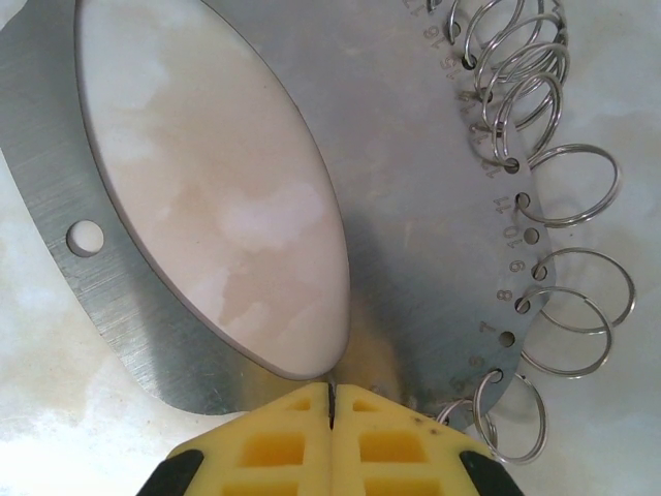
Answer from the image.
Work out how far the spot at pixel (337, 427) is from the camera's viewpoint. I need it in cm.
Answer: 7.1 centimeters.
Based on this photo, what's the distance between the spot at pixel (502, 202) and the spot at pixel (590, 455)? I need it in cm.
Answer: 7.4 centimeters.
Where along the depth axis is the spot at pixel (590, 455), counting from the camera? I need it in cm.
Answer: 11.0 centimeters.
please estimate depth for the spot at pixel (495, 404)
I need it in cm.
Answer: 10.8 centimeters.
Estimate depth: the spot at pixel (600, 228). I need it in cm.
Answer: 11.1 centimeters.
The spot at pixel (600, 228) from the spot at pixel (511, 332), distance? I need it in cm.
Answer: 3.8 centimeters.
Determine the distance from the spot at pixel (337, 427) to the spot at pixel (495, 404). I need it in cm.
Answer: 5.8 centimeters.
